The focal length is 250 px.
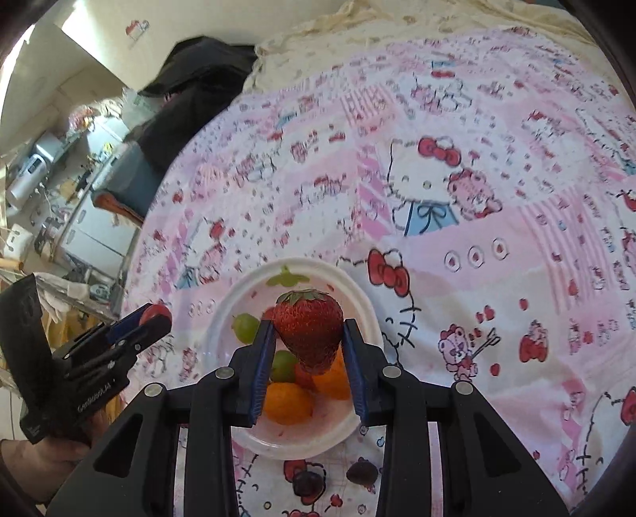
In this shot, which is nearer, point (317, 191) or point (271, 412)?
point (271, 412)

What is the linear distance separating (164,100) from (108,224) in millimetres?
1841

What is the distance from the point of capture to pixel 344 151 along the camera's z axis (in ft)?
0.997

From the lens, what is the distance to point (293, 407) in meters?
0.172

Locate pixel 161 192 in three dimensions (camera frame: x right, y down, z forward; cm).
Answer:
(-30.4, -14.9, 43.0)

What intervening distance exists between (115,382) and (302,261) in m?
0.196

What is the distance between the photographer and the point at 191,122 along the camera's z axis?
657mm

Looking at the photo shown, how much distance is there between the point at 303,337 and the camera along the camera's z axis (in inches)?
4.38

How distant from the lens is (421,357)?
0.165 metres

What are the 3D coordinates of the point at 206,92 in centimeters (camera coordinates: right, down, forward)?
(-41.0, -68.9, 74.5)

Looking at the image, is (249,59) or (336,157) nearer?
(336,157)

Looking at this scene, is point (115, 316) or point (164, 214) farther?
point (115, 316)

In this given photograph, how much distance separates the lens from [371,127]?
295 mm

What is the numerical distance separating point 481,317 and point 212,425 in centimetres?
17.9

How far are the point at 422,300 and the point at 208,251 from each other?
0.927 feet

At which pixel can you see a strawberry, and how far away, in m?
(309, 330), 0.111 m

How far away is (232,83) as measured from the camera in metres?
0.795

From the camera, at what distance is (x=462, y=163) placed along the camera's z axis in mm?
200
